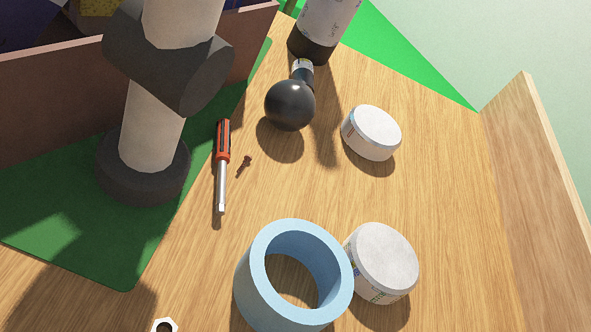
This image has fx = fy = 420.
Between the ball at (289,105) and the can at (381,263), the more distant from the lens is the ball.
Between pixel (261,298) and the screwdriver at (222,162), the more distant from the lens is the screwdriver at (222,162).
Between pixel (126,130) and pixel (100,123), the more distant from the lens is pixel (100,123).
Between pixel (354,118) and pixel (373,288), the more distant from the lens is pixel (354,118).
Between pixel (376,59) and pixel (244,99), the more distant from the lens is pixel (376,59).
